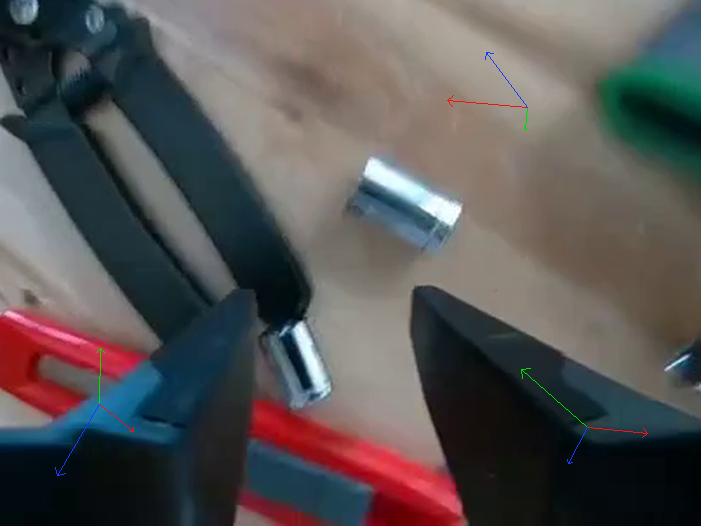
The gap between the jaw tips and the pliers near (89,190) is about 85 millimeters.
